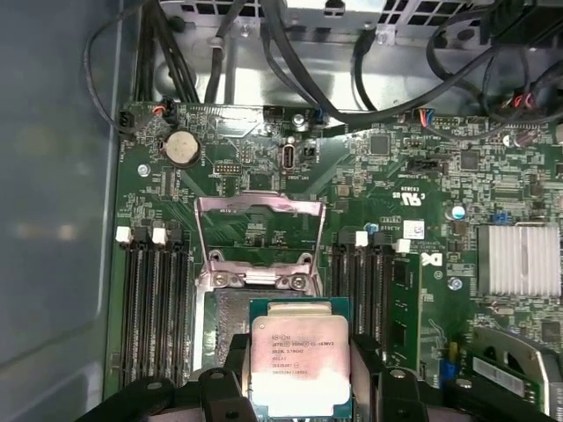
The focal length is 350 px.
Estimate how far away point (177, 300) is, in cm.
20.8
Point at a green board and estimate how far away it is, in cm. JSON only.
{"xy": [396, 176], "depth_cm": 21.9}
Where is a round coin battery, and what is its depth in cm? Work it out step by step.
Location: (183, 149)
Endpoints: (169, 135), (195, 161)
Size in the image = √((195 − 169)² + (161 − 135)²) = 37 px
Physical size ≈ 2.3 cm
Depth = focal length × physical size / size in the image = 350 × 2.3 / 37 = 21.8 cm
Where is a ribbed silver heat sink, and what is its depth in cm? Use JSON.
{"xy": [519, 258], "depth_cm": 20.6}
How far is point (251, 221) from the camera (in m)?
0.215
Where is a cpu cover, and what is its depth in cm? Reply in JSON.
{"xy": [274, 202], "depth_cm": 21.3}
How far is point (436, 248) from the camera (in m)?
0.217
